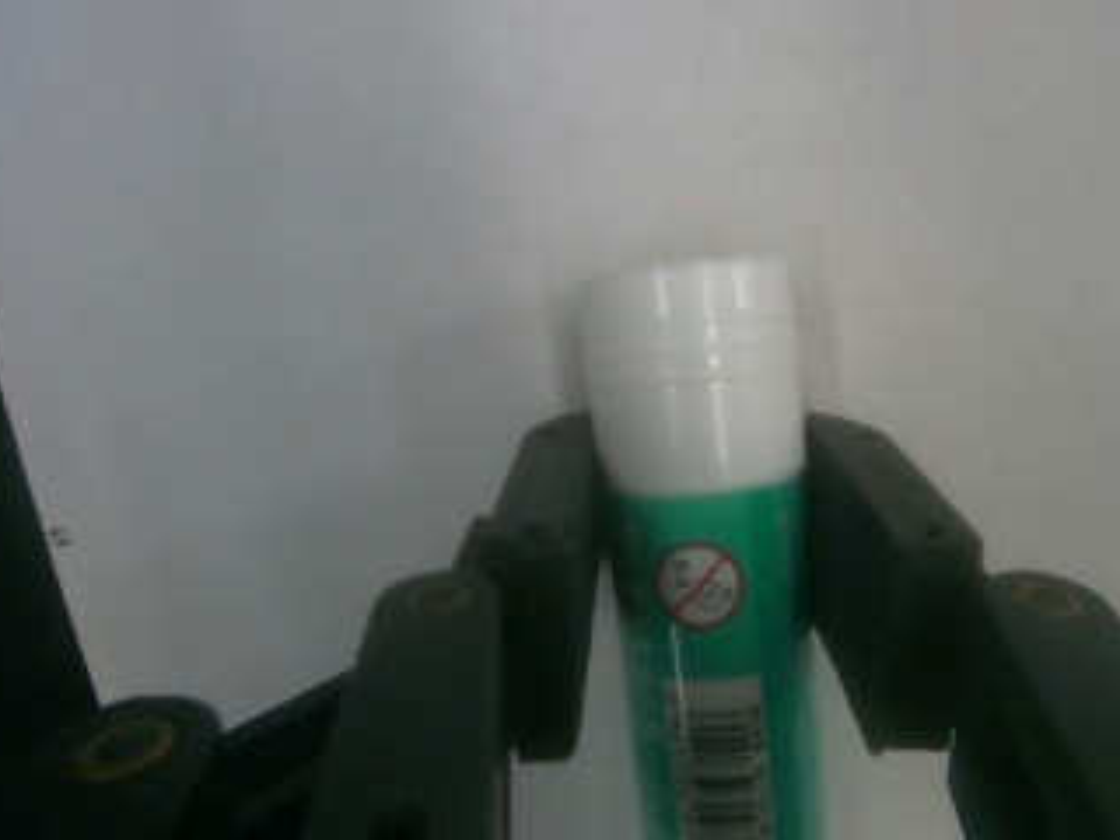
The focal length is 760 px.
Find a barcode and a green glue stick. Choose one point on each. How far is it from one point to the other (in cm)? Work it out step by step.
Barcode: pixel (712, 708), depth ≈ 8.9 cm
Green glue stick: pixel (687, 323), depth ≈ 8.4 cm
Offset across the image ≈ 4.5 cm
Depth offset = 8.9 - 8.4 = 0.5 cm
Distance = √(offset across the image² + depth offset²) = √(4.5² + 0.5²) = 4.5 cm
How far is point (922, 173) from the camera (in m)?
0.11
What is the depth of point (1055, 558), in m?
0.12
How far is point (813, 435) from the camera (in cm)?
8.8
